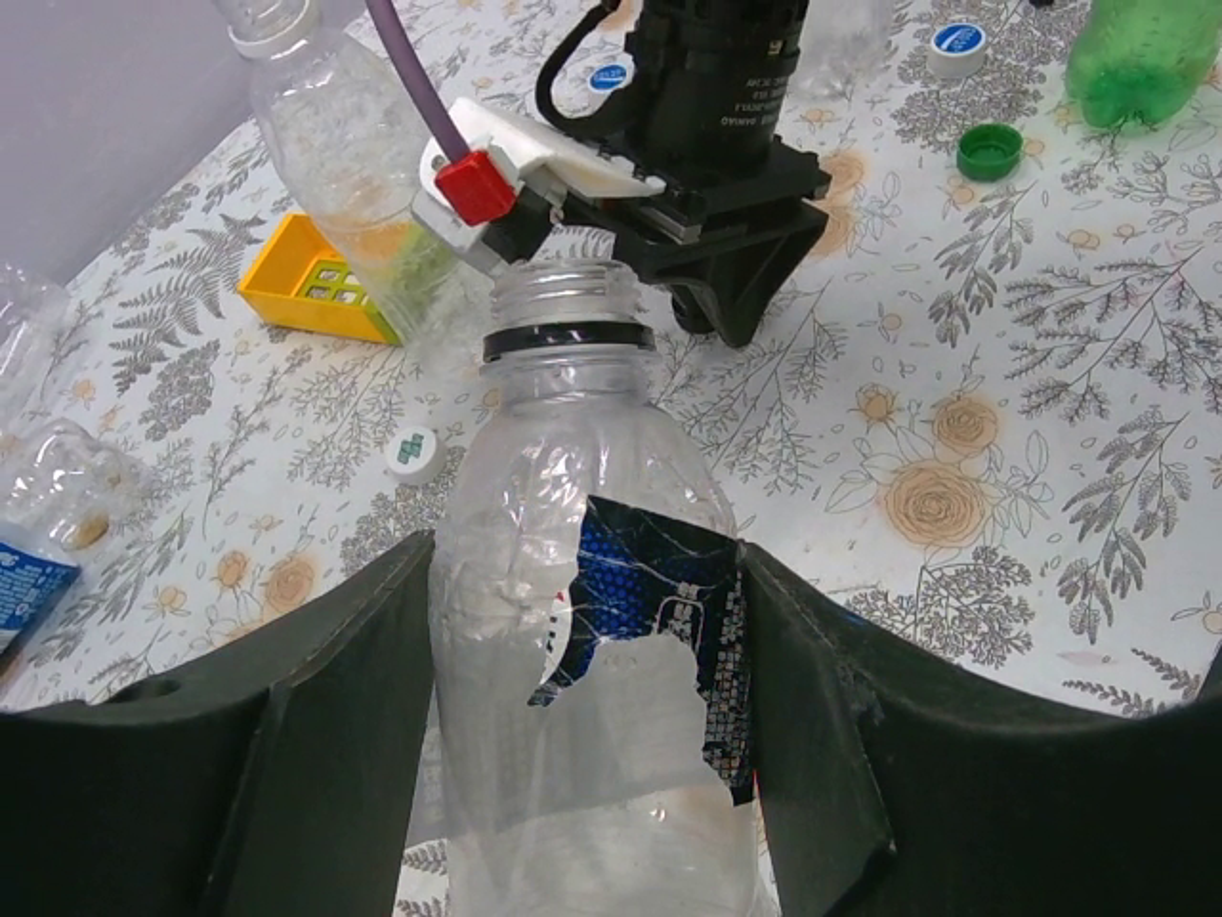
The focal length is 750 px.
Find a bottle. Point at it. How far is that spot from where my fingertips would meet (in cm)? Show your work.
Where the fingertips would meet: pixel (589, 556), depth ≈ 14.9 cm
Bottle: pixel (587, 807), depth ≈ 10.6 cm
Ahead = object depth − fingertip depth = 10.6 − 14.9 = -4.3 cm
Right of the fingertips ≈ 0.0 cm
Down from the fingertips ≈ 3.0 cm
Straight-line distance = √(ahead² + right² + down²) = √((-4.3)² + 0.0² + 3.0²) = 5.2 cm
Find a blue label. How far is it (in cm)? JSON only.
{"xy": [957, 39], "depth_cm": 42.3}
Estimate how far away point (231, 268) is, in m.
0.514
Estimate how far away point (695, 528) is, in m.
0.111
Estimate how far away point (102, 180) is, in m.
0.557
